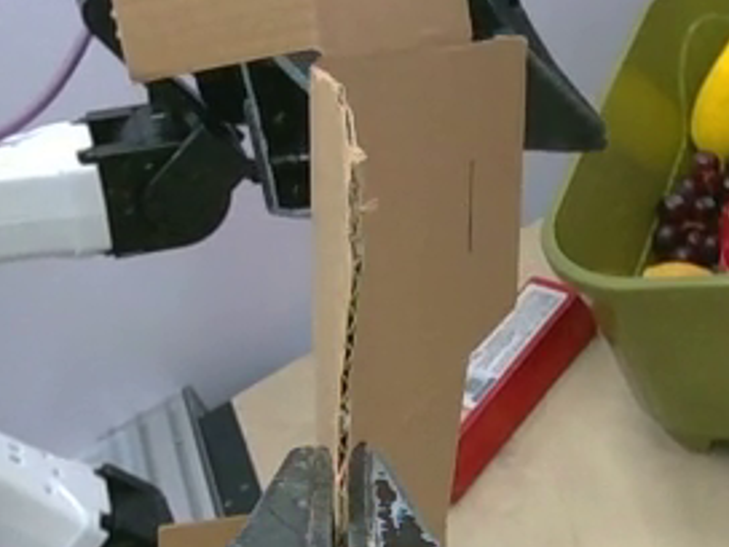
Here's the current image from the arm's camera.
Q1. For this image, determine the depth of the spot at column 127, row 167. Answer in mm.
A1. 506

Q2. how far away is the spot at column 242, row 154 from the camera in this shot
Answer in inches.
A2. 20.6

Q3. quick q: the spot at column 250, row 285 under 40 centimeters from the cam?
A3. No

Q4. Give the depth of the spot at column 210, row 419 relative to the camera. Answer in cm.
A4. 93.1

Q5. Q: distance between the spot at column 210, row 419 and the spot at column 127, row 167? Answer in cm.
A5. 46.3

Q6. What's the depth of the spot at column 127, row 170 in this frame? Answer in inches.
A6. 19.9

